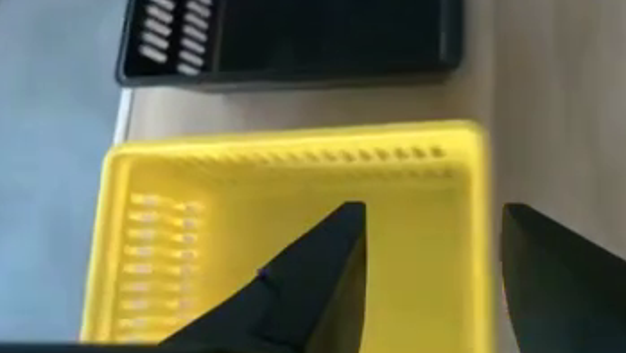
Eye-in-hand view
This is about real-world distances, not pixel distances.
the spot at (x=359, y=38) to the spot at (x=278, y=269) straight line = 26.5 centimetres
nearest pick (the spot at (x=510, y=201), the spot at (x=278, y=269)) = the spot at (x=278, y=269)
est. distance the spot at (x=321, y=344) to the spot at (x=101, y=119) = 143.5 centimetres
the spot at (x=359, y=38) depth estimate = 32.6 centimetres
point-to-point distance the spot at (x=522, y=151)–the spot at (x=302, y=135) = 12.0 centimetres
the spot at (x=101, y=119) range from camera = 140.7 centimetres
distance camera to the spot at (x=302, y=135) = 24.7 centimetres
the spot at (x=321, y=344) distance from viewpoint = 6.5 centimetres
